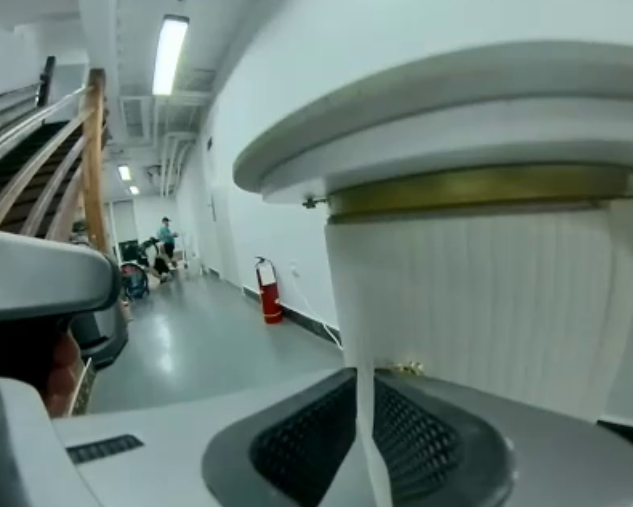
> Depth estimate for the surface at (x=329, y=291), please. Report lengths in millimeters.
Roughly 1282mm
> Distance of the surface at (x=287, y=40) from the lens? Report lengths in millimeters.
Roughly 1218mm
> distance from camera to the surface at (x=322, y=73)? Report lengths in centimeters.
Roughly 100.6cm
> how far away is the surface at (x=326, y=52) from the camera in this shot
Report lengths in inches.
Roughly 37.9in
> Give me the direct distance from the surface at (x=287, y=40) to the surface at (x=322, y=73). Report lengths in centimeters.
Roughly 52.6cm
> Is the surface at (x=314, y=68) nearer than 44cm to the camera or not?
Nope
